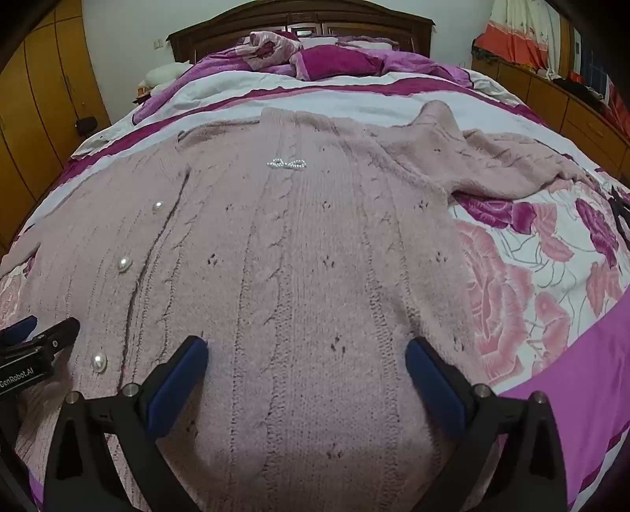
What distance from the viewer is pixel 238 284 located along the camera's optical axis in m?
0.127

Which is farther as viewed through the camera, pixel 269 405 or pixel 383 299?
pixel 383 299

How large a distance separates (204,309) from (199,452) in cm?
7.4

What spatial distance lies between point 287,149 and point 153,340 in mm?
200

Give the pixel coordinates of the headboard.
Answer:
[299,19]

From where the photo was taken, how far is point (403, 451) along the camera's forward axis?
0.238 feet

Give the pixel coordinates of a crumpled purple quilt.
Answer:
(334, 59)

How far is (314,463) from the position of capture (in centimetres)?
7.5

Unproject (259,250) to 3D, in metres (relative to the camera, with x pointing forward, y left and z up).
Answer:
(0.140, 0.026, 0.011)

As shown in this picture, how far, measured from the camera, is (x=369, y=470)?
7.1 cm

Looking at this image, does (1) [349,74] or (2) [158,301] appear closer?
(2) [158,301]

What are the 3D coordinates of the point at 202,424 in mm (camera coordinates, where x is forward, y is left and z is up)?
(84, 45, -69)

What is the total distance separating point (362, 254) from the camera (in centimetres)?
13.5

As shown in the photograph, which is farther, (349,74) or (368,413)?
(349,74)

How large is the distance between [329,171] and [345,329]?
13.1 centimetres

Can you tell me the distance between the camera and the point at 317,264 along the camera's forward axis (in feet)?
0.435

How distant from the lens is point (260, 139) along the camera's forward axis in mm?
243

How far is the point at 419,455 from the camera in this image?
70mm

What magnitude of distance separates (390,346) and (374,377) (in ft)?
0.054
